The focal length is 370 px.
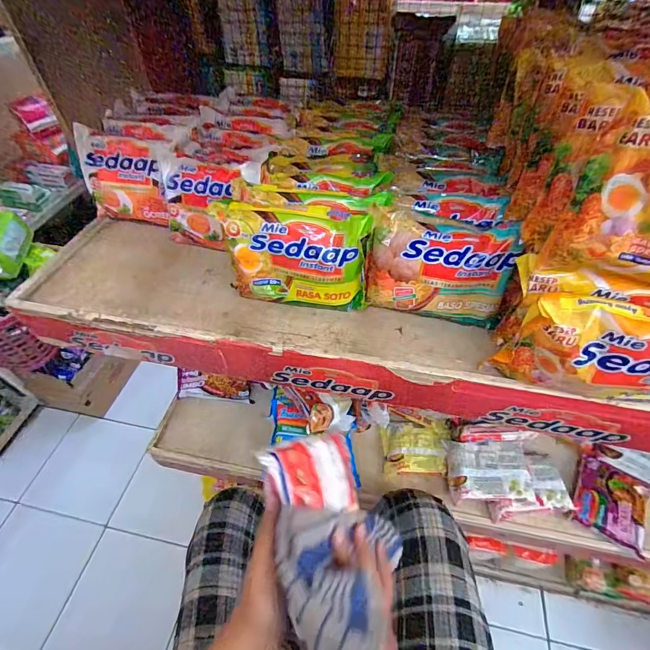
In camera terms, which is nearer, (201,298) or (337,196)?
(337,196)

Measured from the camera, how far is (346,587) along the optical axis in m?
0.27

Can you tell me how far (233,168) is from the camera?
15.29 inches

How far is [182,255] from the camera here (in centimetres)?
45.2

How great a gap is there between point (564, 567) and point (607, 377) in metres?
0.94

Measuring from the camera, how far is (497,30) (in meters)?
0.46

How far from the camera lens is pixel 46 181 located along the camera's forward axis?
1327 millimetres

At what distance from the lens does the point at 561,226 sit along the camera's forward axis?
25.9cm

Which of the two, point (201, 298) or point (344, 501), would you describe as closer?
point (344, 501)

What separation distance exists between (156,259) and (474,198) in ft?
1.20

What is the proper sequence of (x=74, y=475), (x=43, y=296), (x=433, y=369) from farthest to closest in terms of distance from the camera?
1. (x=74, y=475)
2. (x=43, y=296)
3. (x=433, y=369)

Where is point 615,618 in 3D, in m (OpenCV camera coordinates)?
(0.719, 0.726, 0.904)

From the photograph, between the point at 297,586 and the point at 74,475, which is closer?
the point at 297,586

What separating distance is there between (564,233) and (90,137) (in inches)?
20.19

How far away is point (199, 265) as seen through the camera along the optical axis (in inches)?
17.09

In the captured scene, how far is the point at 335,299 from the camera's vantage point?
0.36 meters

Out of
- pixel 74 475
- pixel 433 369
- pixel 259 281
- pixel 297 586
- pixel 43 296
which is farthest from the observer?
pixel 74 475

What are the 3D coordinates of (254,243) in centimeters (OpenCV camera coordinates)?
(-6.6, -7.5, 33.9)

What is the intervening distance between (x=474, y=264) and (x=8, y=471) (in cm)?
156.1

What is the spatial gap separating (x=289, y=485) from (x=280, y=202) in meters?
0.25

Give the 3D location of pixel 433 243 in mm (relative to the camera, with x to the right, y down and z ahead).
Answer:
(94, -71, 317)

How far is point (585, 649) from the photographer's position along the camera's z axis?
0.89m

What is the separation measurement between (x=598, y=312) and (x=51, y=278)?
52.8cm
